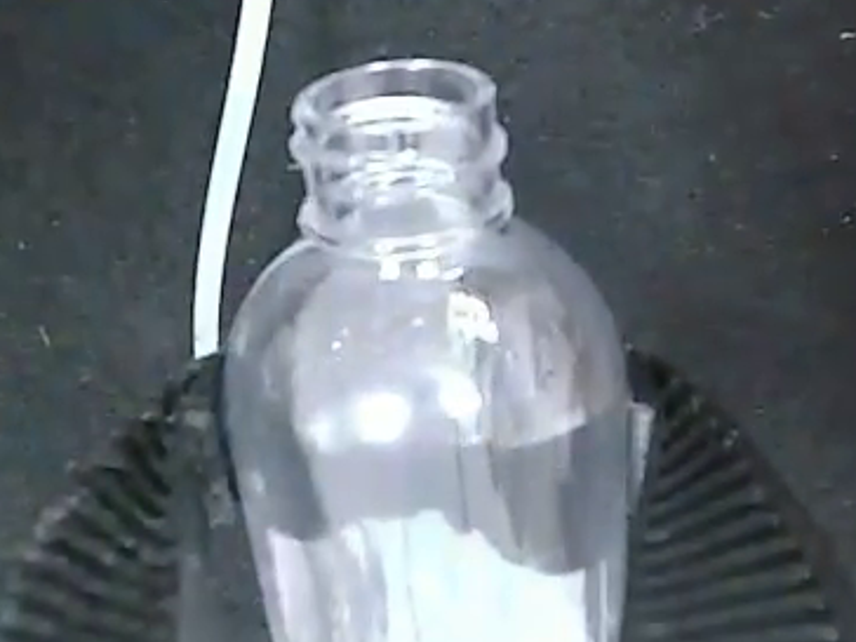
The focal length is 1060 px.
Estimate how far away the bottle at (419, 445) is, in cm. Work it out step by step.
Real size ~ 4.5 cm
Edge pixels: (231, 445), (629, 445)
Apparent size = 629 - 231 = 398 px
Depth = focal length * real size / apparent size = 1060 * 4.5 / 398 = 12.0 cm
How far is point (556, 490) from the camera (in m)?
0.12
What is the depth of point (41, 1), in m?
0.14
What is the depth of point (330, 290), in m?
0.12
